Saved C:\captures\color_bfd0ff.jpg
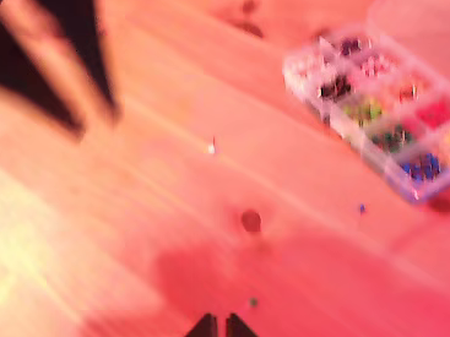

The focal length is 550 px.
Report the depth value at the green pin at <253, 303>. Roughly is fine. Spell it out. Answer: twenty-seven centimetres
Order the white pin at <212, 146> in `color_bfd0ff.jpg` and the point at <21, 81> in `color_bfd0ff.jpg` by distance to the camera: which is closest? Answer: the point at <21, 81> in `color_bfd0ff.jpg`
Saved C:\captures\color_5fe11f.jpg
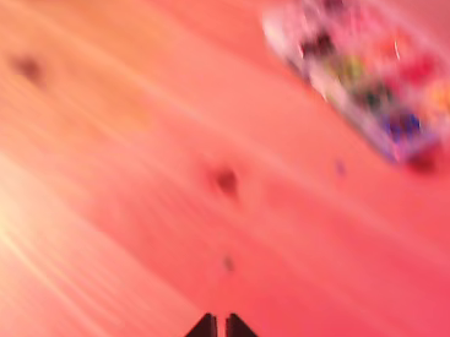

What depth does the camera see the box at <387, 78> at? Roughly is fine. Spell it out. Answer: thirty-two centimetres
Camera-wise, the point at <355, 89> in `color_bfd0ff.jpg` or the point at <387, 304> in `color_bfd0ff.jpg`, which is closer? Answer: the point at <387, 304> in `color_bfd0ff.jpg`
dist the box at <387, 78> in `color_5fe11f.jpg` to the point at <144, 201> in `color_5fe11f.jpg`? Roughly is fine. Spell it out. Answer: fifteen centimetres
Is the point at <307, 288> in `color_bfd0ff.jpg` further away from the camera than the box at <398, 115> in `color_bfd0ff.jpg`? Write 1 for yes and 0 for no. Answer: 0
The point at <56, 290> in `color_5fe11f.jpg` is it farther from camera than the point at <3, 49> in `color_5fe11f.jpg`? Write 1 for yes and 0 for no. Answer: 0
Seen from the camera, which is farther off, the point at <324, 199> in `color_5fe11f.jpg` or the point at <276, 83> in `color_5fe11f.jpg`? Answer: the point at <276, 83> in `color_5fe11f.jpg`
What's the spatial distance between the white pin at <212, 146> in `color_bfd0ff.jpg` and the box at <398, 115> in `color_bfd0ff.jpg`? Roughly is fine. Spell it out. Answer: eleven centimetres
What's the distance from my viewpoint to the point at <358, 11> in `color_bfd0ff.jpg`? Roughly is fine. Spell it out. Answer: forty centimetres
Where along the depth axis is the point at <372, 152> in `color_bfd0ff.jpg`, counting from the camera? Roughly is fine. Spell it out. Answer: thirty-one centimetres
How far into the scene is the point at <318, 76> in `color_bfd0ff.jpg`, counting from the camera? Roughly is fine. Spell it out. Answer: thirty-five centimetres
